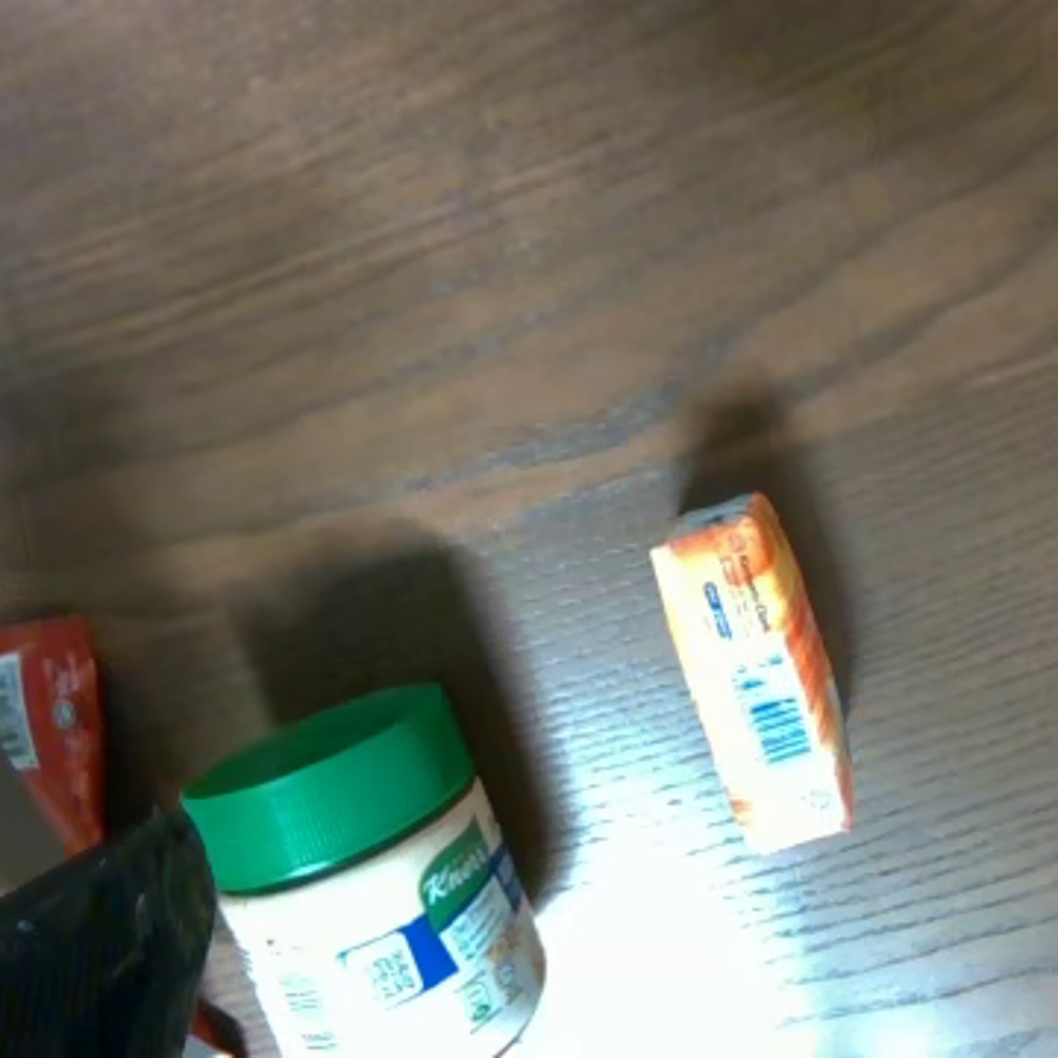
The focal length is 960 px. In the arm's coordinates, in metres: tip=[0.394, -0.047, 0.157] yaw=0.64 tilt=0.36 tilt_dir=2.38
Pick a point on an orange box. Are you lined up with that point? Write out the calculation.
Orange box: pixel (745, 630)
Where the gripper would land: (700, 646)
Error right in the picture ≈ 0.009 m
Error up in the picture ≈ 0.004 m
Picture right, in the arm's axes = (cos(yaw), sin(yaw)) = (cos(0.64), sin(0.64)) = (0.802, 0.597)
Picture up, in the arm's axes = (-sin(yaw), cos(yaw)) = (-0.597, 0.802)
Move = error right * picture right + error up * picture up = 0.009 * (0.802, 0.597) + 0.004 * (-0.597, 0.802) = (0.005, 0.009) m
New position = tip + move = (0.394, -0.047) + (0.005, 0.009) = (0.399, -0.038) m
Length of the move = sqrt(0.005^2 + 0.009^2) = 0.010 m
Lined up (within 0.02 m)? 0.010 < 0.02, so yes
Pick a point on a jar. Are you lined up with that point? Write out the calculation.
Jar: pixel (371, 897)
Where the gripper would land: (700, 646)
Error right in the picture ≈ -0.072 m
Error up in the picture ≈ -0.056 m
Picture right, in the arm's axes = (cos(yaw), sin(yaw)) = (cos(0.64), sin(0.64)) = (0.802, 0.597)
Picture up, in the arm's axes = (-sin(yaw), cos(yaw)) = (-0.597, 0.802)
Move = error right * picture right + error up * picture up = -0.072 * (0.802, 0.597) + (-0.056) * (-0.597, 0.802) = (-0.024, -0.088) m
New position = tip + move = (0.394, -0.047) + (-0.024, -0.088) = (0.370, -0.135) m
Length of the move = sqrt((-0.024)^2 + (-0.088)^2) = 0.091 m
Lined up (within 0.02 m)? 0.091 >= 0.02, so no
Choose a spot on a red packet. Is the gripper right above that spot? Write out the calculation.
Red packet: pixel (24, 665)
Where the gripper would land: (700, 646)
Error right in the picture ≈ -0.188 m
Error up in the picture ≈ -0.018 m
Picture right, in the arm's axes = (cos(yaw), sin(yaw)) = (cos(0.64), sin(0.64)) = (0.802, 0.597)
Picture up, in the arm's axes = (-sin(yaw), cos(yaw)) = (-0.597, 0.802)
Move = error right * picture right + error up * picture up = -0.188 * (0.802, 0.597) + (-0.018) * (-0.597, 0.802) = (-0.140, -0.127) m
New position = tip + move = (0.394, -0.047) + (-0.140, -0.127) = (0.254, -0.174) m
Length of the move = sqrt((-0.140)^2 + (-0.127)^2) = 0.189 m
Lined up (within 0.02 m)? 0.189 >= 0.02, so no
